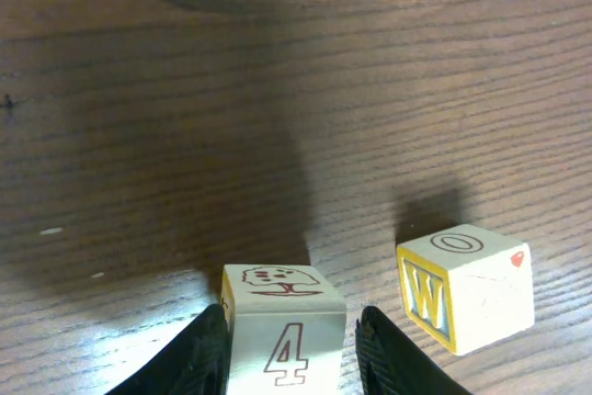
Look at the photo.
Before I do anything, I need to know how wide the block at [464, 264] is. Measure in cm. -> 4.4 centimetres.
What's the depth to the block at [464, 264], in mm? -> 105 millimetres.
